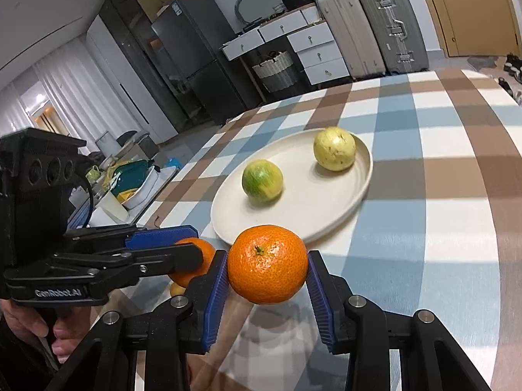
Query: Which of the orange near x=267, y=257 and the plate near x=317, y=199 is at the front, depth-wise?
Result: the orange
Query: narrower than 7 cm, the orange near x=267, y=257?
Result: yes
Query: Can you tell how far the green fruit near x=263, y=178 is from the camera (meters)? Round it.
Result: 0.26 m
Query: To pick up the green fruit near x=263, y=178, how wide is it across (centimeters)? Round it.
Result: 5 cm
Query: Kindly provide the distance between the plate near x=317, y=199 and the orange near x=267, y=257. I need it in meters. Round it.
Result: 0.16 m
